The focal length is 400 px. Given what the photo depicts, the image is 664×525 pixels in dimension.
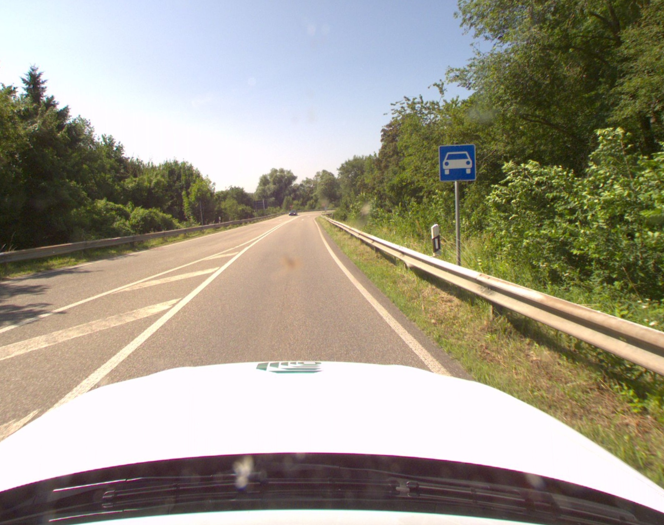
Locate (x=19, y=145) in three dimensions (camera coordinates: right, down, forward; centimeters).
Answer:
(-1401, -509, 1575)

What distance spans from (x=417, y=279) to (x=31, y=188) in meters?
20.4

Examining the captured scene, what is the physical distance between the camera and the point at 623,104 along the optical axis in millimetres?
11632

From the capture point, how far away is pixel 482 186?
21087 mm

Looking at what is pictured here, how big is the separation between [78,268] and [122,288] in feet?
15.6

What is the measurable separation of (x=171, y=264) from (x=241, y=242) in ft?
28.3

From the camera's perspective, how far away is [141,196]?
3769 cm

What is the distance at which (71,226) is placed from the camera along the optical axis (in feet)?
63.9

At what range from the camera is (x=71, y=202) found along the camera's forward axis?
62.9 feet

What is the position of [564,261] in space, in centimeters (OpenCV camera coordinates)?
(469, -8, 897)

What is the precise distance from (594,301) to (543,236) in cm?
150

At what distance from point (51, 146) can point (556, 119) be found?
2370cm

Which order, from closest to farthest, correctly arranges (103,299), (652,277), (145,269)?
(103,299)
(652,277)
(145,269)

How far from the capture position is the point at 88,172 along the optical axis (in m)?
37.4

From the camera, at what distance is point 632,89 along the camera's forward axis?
37.8 feet

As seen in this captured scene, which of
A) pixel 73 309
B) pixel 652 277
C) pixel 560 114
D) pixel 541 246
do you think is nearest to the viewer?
pixel 73 309

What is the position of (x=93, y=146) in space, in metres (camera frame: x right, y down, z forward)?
(-28.18, -13.34, 42.52)

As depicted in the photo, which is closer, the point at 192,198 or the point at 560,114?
the point at 560,114

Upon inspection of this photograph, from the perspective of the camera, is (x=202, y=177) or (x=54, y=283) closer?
(x=54, y=283)

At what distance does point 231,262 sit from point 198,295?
503 centimetres

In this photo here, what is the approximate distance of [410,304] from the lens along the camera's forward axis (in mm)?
6580

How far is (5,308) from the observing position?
629cm

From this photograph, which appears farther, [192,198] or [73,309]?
[192,198]
